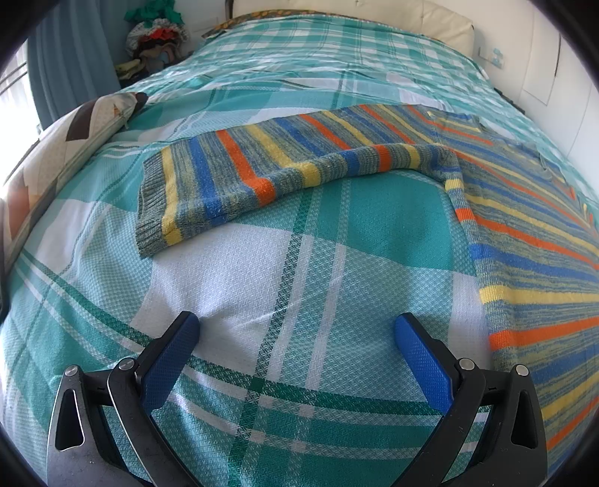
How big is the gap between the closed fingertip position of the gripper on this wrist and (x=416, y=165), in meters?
0.131

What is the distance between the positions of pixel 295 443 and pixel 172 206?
0.444 ft

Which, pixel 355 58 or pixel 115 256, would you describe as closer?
pixel 115 256

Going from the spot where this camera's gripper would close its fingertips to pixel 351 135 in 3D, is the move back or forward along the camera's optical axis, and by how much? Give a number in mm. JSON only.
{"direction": "forward", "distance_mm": 43}

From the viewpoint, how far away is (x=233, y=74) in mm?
361

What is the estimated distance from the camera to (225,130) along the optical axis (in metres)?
0.172

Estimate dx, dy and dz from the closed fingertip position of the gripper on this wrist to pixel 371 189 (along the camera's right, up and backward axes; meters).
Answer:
(0.046, 0.071, -0.003)

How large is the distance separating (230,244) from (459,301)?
0.381 ft

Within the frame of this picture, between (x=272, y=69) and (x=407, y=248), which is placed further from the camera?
(x=272, y=69)

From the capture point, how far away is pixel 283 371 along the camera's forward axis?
76mm

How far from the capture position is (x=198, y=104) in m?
0.251

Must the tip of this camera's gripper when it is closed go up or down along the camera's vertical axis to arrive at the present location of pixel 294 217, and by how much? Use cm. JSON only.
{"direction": "up", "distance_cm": 5.1}

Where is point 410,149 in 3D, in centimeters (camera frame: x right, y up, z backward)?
(8.3, 7.2, -14.2)

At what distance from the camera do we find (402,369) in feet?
0.251

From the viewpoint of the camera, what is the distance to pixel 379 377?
0.242ft

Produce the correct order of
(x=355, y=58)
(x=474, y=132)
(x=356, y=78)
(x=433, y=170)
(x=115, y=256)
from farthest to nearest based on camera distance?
(x=355, y=58) → (x=356, y=78) → (x=474, y=132) → (x=433, y=170) → (x=115, y=256)

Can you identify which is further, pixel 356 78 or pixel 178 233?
pixel 356 78

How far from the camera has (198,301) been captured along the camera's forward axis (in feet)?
0.304

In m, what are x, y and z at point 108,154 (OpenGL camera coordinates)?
(-0.226, 0.112, -0.191)

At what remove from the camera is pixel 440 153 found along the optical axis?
0.486 ft

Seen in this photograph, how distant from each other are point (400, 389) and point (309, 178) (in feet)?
0.373

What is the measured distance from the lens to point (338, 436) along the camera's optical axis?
6.2 cm

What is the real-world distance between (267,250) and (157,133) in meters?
0.237

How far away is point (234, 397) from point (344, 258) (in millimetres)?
75

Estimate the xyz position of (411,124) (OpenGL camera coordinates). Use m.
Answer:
(0.125, 0.134, -0.203)

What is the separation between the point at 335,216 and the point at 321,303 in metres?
0.049

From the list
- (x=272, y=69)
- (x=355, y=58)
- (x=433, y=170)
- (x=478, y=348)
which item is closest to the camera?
(x=478, y=348)
